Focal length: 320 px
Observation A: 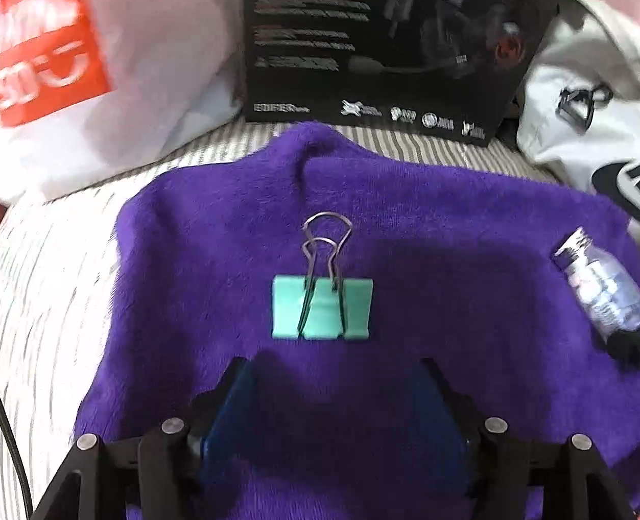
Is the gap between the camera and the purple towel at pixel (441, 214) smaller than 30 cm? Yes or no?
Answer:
yes
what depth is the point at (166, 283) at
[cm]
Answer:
approx. 12.7 cm
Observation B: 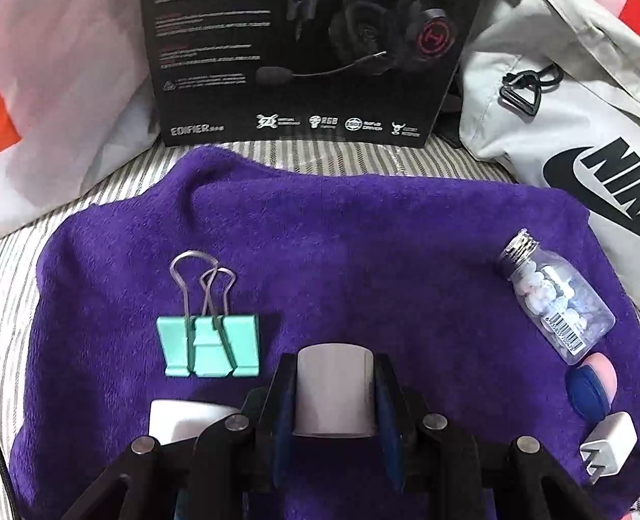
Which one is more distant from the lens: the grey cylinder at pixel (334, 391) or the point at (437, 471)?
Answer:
the grey cylinder at pixel (334, 391)
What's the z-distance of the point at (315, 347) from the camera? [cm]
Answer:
approx. 10.4 cm
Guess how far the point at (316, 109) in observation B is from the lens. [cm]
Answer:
approx. 20.3 cm
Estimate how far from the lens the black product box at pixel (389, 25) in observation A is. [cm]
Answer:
approx. 15.7 cm
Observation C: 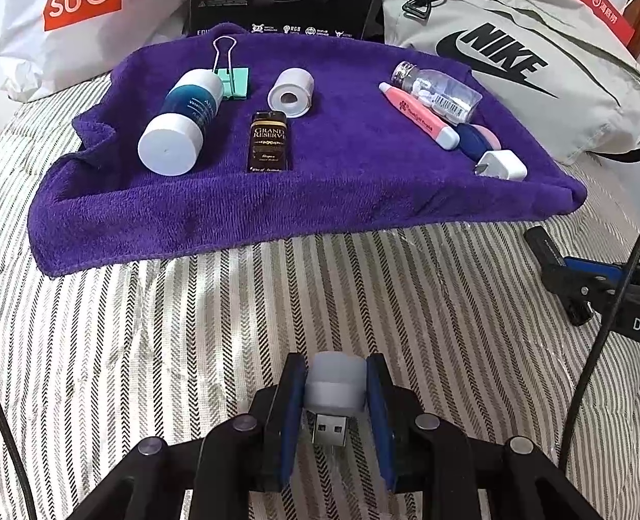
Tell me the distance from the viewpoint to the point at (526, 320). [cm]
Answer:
approx. 15.5 cm
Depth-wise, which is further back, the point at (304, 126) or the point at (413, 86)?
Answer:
the point at (413, 86)
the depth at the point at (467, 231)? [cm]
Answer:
approx. 18.3 cm
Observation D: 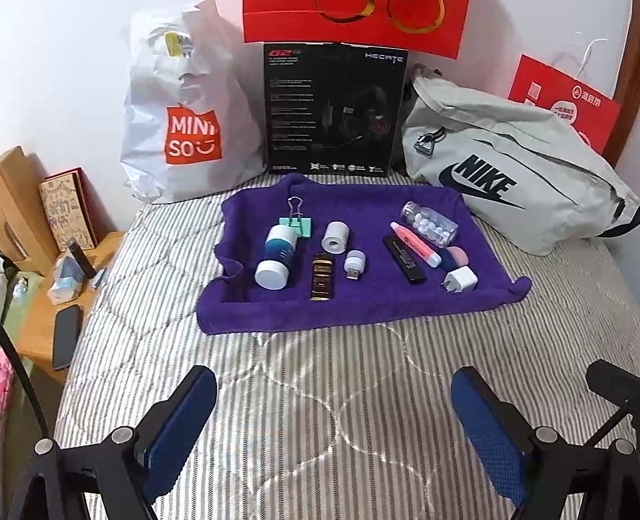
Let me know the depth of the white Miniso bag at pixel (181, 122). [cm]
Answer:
approx. 37.2 cm
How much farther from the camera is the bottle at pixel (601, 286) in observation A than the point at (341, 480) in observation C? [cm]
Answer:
3.7 cm
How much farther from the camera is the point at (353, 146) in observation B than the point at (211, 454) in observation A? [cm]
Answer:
16.4 cm
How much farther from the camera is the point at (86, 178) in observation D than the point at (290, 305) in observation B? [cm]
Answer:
45.1 cm
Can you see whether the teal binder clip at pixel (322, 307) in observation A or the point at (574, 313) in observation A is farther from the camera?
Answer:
the point at (574, 313) in observation A
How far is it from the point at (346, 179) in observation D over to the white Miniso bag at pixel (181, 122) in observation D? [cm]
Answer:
approx. 28.8 cm
